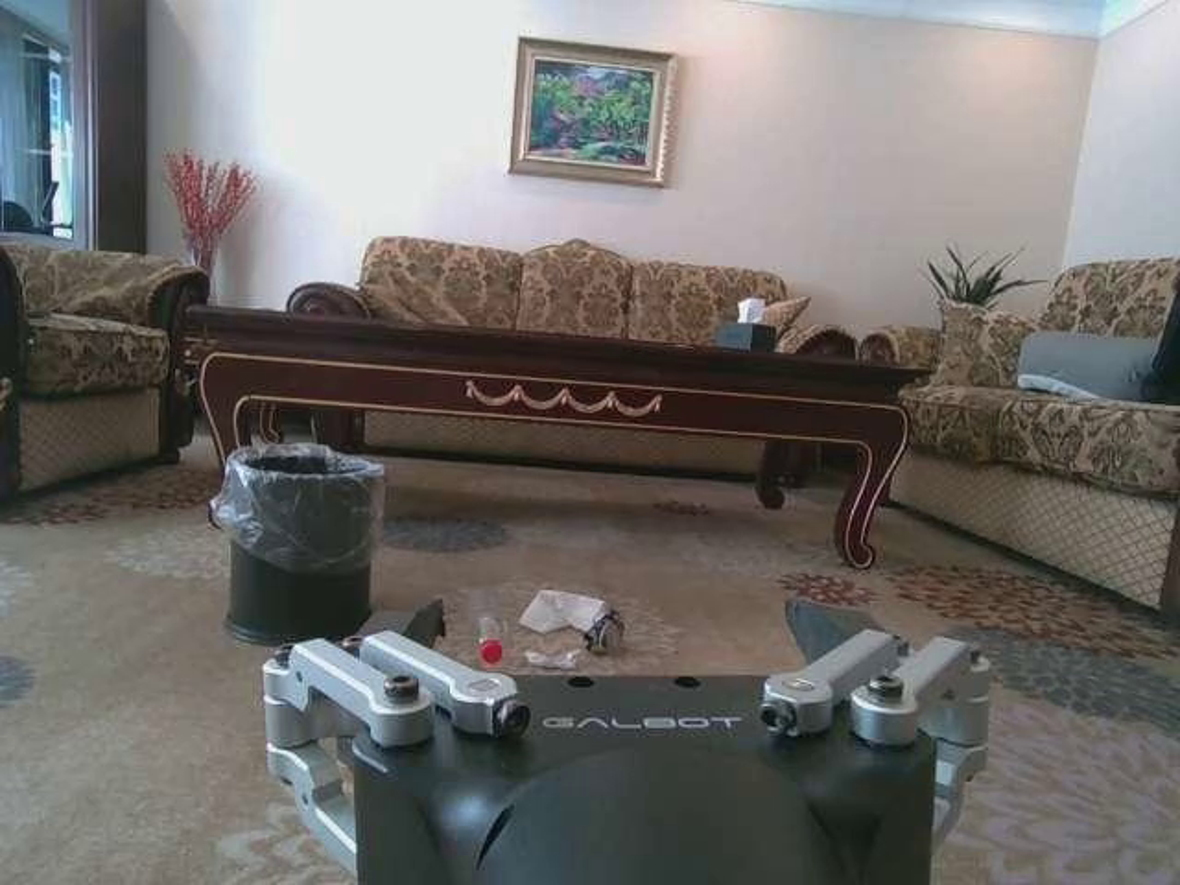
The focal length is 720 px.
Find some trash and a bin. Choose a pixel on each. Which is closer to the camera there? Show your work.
Trash: at (559, 609), depth ≈ 122.6 cm
Bin: at (297, 541), depth ≈ 104.9 cm
Compare the depths: 104.9 < 122.6
Closer to the camera: bin
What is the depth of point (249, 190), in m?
3.535
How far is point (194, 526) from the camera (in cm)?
165.1
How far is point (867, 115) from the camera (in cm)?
362.7
